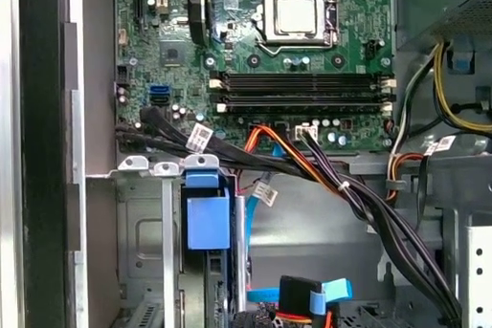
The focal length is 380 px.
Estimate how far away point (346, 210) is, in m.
0.358
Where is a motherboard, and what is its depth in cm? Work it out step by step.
Position in the image: (241, 37)
Opposite edges: (117, 49), (391, 49)
Size in the image = 391 − 117 = 274 px
True size ≈ 24.5 cm
Depth = focal length × true size / size in the image = 380 × 24.5 / 274 = 34.0 cm
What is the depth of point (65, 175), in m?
0.175
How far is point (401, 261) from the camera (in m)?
0.235
